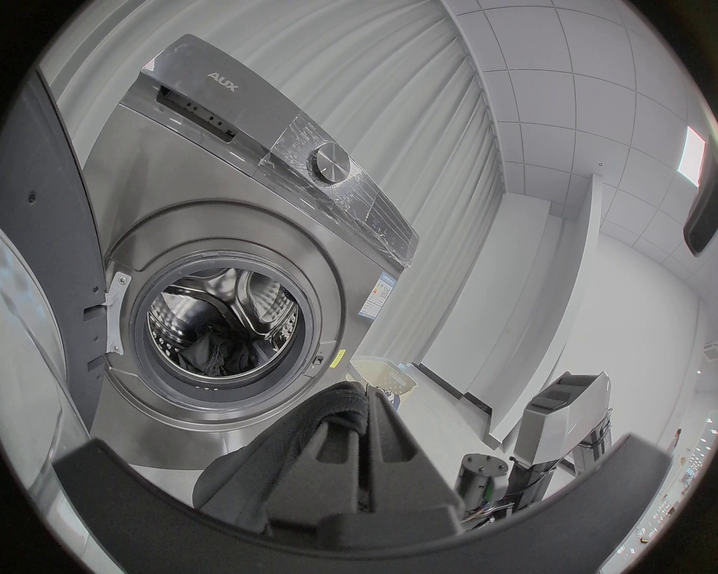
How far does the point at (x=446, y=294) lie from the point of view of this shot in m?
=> roughly 2.08 m
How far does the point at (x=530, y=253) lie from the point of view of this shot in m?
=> roughly 2.00 m
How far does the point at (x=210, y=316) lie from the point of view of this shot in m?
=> roughly 0.48 m
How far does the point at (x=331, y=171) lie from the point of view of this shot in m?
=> roughly 0.25 m
